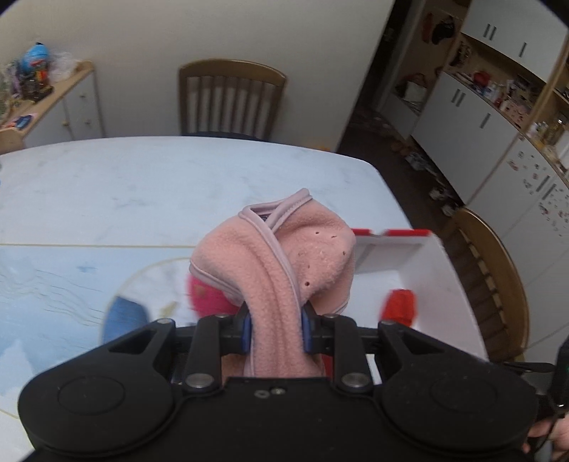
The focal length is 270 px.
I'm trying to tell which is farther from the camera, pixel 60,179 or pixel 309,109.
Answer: Pixel 309,109
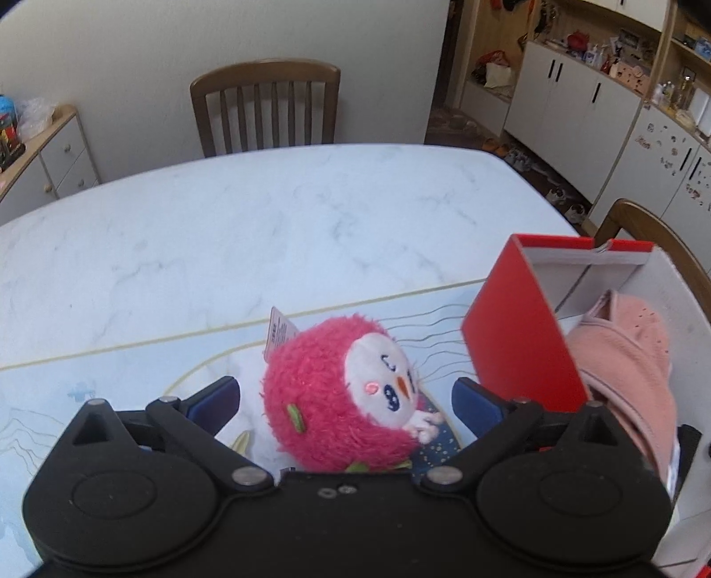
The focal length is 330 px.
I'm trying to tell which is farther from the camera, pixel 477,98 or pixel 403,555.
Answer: Pixel 477,98
